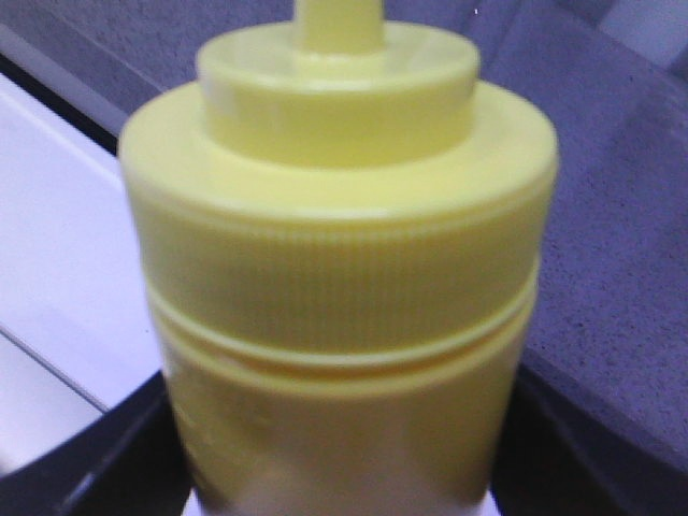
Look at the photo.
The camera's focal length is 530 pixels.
Input: The spot at pixel (x=217, y=85) is how far from the camera in m? Tell me briefly.
Output: I'd say 0.065 metres.
Input: The spot at pixel (x=658, y=291) is how far from the camera in m? Tell me briefly.
Output: I'd say 0.391 metres.
Input: The spot at pixel (x=362, y=34) is how far from the camera in m? Tell me briefly.
Output: I'd say 0.067 metres.
